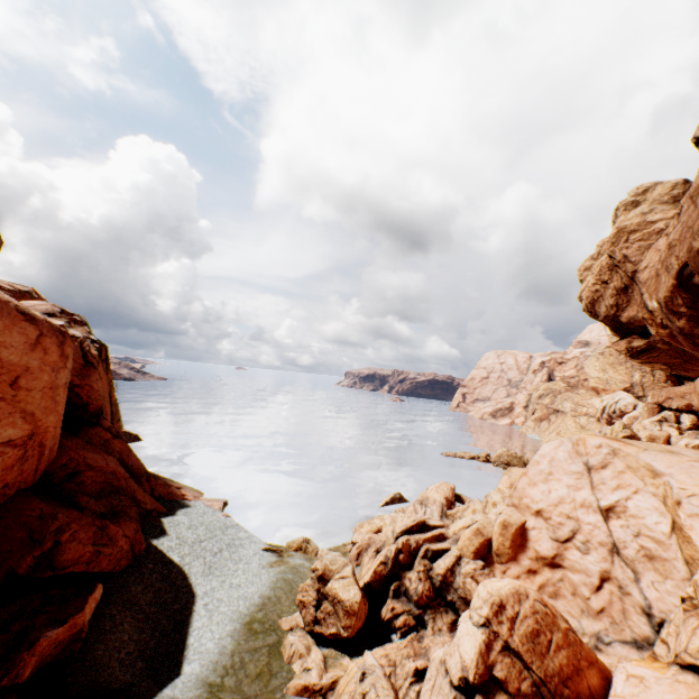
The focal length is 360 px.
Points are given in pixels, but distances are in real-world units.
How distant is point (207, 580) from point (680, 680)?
18.7 m

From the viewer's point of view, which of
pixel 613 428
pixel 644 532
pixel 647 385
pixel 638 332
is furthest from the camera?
pixel 647 385

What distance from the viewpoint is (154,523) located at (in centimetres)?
2209

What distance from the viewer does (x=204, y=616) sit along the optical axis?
15.7m

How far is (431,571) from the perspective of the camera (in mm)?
17215

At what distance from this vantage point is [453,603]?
16304 millimetres

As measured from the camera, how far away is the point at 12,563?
14.0 metres

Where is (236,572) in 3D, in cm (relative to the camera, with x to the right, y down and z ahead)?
(-624, 1232, 1960)

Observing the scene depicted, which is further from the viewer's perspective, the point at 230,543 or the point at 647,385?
the point at 647,385

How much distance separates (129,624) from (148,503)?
1077cm

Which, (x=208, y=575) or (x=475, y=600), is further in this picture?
(x=208, y=575)

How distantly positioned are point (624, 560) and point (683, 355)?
34886 mm

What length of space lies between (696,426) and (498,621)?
75.1 metres

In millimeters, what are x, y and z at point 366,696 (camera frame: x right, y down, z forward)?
(563, 11707, 11992)

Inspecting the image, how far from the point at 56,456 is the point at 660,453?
29026 millimetres

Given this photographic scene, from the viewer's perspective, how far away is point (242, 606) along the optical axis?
1690 centimetres

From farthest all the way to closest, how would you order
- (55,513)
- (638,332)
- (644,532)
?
(638,332) > (55,513) > (644,532)

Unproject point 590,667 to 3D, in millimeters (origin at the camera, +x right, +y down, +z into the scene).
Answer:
(7124, 9402, 10556)

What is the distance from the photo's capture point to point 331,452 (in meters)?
54.2

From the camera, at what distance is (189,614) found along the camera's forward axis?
15688 mm

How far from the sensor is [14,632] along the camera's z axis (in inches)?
396

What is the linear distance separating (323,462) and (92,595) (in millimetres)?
37529

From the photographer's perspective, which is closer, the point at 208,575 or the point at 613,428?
the point at 208,575
